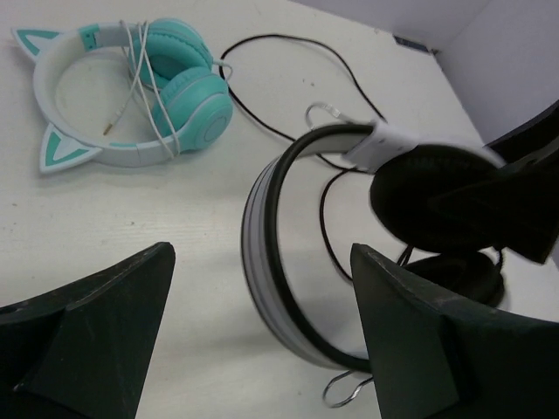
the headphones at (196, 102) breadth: 18 cm
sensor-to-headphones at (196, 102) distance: 33 cm
